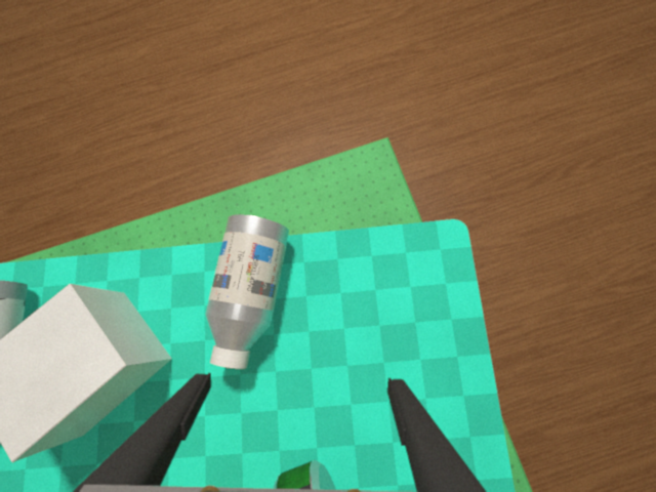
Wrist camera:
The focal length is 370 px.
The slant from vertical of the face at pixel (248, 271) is 74°.
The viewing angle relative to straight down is 14°.
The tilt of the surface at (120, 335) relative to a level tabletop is 90°.
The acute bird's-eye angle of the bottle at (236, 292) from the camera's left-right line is 80°.
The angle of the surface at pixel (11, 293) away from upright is 3°.
